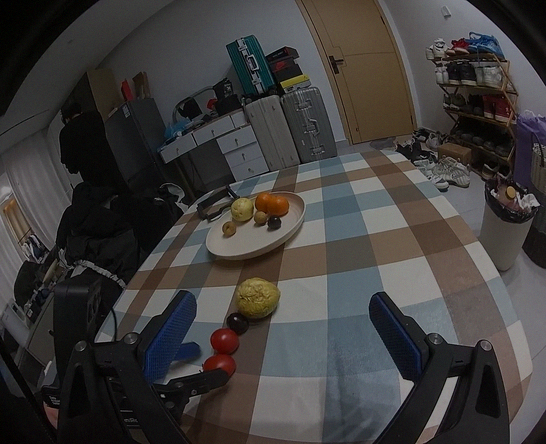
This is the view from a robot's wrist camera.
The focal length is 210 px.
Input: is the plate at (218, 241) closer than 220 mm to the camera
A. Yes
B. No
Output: B
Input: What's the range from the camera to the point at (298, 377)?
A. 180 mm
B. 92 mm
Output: A
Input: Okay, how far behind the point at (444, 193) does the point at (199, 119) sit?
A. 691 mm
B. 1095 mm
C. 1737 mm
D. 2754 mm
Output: B
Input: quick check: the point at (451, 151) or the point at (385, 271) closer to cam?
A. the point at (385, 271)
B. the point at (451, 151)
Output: A
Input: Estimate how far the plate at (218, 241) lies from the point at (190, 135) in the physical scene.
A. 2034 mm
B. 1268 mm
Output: A
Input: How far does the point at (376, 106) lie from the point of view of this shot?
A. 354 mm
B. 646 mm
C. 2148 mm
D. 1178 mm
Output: C
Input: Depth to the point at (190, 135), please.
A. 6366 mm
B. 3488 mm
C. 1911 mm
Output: C
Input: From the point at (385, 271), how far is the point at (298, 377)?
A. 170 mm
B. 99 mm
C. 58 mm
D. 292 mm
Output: A
